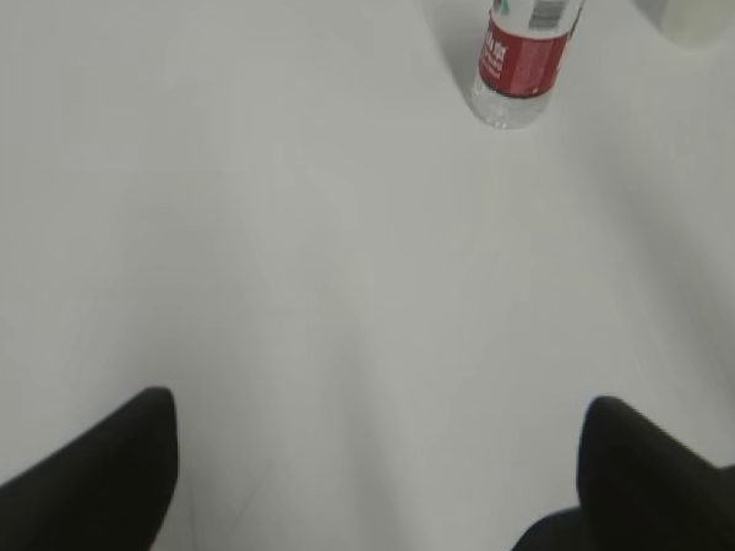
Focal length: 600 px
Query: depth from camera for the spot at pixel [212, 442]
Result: 360mm
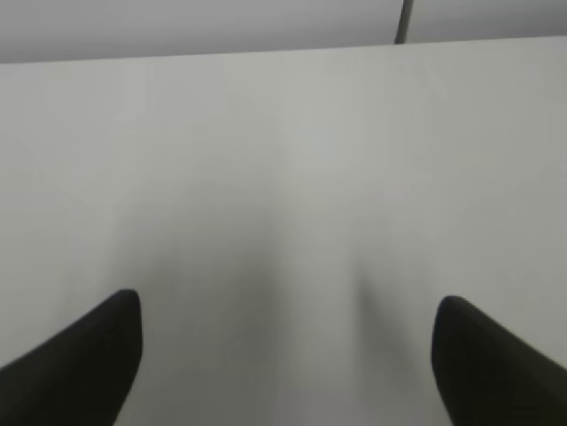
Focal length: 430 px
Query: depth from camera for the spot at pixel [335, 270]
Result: 225mm
